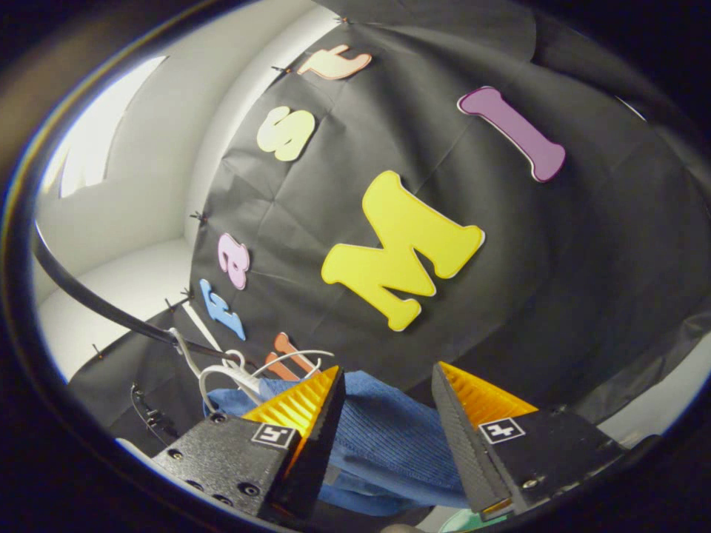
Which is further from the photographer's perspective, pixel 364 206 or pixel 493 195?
pixel 364 206

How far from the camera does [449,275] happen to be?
0.504 metres

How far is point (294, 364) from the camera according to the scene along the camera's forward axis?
768mm

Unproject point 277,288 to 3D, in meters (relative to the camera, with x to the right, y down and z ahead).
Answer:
(-0.257, 0.079, 0.741)

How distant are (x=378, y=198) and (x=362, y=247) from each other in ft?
0.462

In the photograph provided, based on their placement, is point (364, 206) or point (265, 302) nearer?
point (364, 206)

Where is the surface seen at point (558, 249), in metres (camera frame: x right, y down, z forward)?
(0.444, -0.047, 0.380)

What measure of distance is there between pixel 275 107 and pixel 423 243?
0.760 metres

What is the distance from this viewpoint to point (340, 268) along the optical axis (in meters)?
0.620

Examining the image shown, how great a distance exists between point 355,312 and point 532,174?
0.590m

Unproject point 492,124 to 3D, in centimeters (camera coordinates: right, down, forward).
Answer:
(29.3, -37.0, 37.1)

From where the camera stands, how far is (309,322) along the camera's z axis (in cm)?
71.0

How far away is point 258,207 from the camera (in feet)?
2.414

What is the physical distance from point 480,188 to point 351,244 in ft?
1.132

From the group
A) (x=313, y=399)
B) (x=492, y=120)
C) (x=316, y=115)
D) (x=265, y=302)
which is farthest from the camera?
(x=265, y=302)

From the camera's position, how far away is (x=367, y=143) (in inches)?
20.62

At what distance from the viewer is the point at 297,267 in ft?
2.259

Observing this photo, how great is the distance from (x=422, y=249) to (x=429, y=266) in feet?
0.162

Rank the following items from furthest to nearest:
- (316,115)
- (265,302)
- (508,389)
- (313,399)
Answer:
(265,302) > (316,115) > (508,389) > (313,399)

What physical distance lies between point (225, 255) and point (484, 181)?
2.955 ft

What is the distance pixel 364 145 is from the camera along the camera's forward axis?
529 mm

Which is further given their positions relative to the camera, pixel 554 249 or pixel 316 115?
pixel 316 115

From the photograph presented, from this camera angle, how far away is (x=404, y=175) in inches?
19.69
